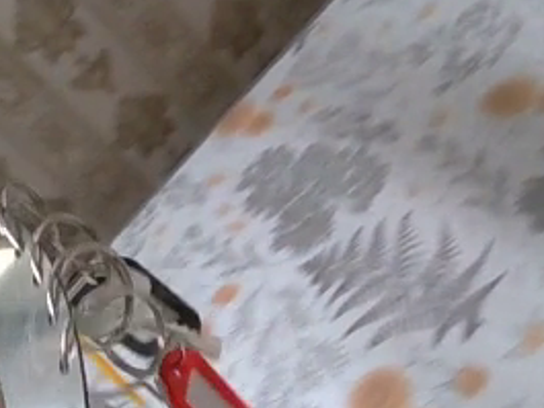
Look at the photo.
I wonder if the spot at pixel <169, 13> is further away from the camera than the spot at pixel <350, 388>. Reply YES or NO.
YES.

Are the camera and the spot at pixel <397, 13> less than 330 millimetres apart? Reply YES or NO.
NO.

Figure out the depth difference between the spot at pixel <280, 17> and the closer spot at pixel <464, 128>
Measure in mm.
~297 millimetres.

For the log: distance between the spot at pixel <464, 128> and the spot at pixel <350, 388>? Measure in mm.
~209 millimetres.

